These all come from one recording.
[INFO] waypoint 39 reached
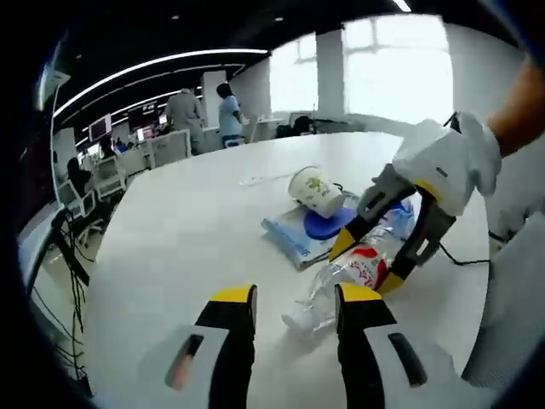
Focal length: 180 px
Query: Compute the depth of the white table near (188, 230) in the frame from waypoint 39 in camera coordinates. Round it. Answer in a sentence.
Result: Its depth is about 31 cm.
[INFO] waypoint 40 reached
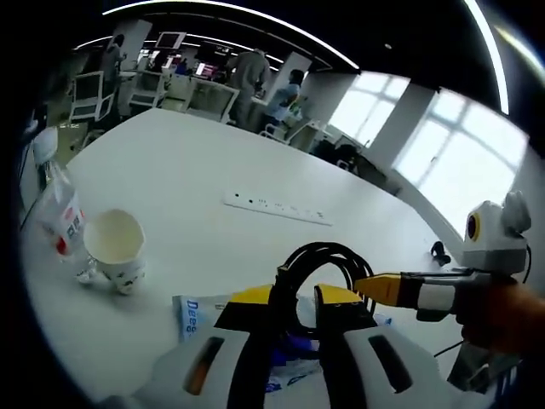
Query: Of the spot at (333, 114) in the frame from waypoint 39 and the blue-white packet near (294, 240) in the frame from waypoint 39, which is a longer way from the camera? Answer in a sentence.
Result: That would be the spot at (333, 114) in the frame from waypoint 39.
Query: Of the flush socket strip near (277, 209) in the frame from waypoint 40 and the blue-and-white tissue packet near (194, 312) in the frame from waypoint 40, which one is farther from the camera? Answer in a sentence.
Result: The flush socket strip is farther.
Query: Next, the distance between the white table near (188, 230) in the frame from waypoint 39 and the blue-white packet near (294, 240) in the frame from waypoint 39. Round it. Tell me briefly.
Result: Close to 21 cm.
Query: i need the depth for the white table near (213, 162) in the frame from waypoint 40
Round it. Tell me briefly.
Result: Looks like 45 cm.
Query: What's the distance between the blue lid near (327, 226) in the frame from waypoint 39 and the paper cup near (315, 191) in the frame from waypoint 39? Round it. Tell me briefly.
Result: Estimated: 6 cm.
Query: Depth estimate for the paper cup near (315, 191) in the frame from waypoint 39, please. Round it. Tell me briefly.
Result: About 29 cm from the camera.
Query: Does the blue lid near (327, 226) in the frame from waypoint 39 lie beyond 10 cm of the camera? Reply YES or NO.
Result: YES
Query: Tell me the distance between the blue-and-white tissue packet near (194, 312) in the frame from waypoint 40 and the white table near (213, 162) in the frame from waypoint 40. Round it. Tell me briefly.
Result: About 39 cm, straight-line.
